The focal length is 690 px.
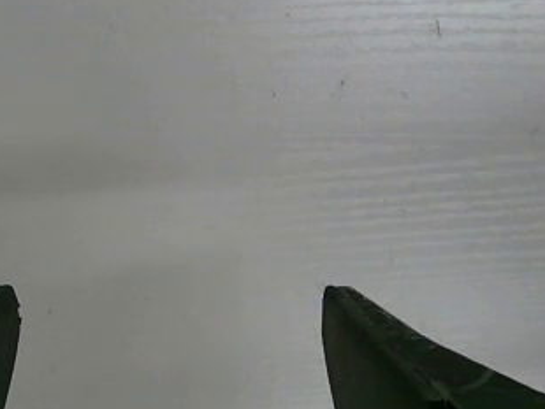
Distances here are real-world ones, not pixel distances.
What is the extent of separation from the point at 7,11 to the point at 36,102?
30 mm

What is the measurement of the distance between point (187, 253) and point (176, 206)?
0.017 metres

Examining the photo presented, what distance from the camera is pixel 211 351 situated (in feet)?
0.783

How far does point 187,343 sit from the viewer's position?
23.7 cm

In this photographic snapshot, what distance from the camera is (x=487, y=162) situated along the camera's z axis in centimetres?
23.6

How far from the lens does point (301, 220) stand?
234 mm

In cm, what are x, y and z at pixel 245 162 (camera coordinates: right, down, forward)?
(-0.9, -1.4, 22.9)

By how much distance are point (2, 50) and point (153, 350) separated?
0.113 metres

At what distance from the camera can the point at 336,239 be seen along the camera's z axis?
0.236 meters

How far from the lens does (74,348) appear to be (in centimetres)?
23.4

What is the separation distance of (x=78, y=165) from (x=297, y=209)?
0.075 metres

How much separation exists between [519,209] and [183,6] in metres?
0.129

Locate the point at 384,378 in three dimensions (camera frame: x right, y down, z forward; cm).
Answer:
(1.6, 2.5, 10.2)

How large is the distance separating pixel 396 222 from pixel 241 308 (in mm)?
60

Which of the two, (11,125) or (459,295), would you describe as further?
(459,295)

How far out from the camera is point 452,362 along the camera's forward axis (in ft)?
0.329

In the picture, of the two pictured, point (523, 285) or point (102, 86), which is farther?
point (523, 285)

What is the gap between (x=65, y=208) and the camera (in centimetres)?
22.6

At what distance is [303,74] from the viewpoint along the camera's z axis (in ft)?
0.741

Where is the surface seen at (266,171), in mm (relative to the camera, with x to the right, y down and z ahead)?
(-3, -11, 230)
